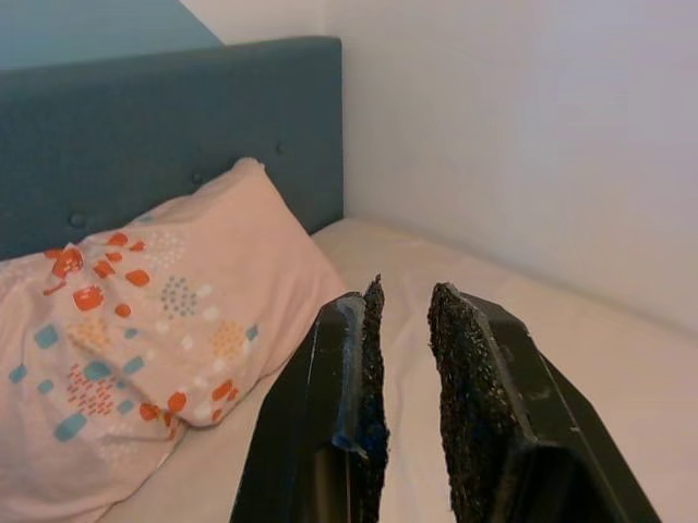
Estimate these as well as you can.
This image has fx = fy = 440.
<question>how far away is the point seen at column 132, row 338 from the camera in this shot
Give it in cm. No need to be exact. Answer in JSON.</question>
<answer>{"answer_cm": 58}</answer>
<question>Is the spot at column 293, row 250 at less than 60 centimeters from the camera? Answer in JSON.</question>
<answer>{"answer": false}</answer>
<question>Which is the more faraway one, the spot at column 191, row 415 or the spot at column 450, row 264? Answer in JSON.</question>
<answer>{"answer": "spot at column 450, row 264"}</answer>
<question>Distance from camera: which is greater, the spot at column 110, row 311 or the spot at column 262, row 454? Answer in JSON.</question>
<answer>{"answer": "spot at column 110, row 311"}</answer>
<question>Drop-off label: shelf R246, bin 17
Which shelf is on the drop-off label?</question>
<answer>Shelf R246</answer>
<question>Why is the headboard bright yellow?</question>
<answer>The headboard isn't yellow; it is a dark blue-grey.</answer>
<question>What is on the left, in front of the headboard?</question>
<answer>It is a pale pink pillow with a colorful pattern.</answer>
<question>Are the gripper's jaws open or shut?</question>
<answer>The jaws are slightly open, with a gap between them.</answer>
